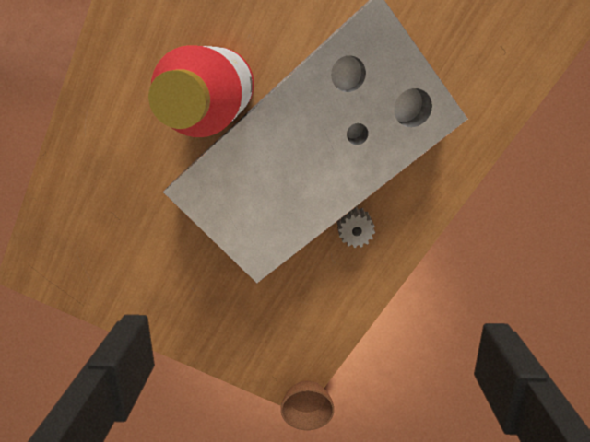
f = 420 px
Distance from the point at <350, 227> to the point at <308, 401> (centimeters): 22.3
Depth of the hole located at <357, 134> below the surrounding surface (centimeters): 2.7
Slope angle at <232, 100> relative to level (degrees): 63
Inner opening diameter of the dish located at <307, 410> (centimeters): 5.4
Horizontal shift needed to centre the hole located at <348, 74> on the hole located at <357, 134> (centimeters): 4.4
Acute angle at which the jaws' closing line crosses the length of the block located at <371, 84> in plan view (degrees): 41
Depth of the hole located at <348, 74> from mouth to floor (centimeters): 2.2
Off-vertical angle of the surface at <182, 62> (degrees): 28
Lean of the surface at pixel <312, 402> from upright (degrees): 90
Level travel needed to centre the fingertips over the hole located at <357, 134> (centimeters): 4.5
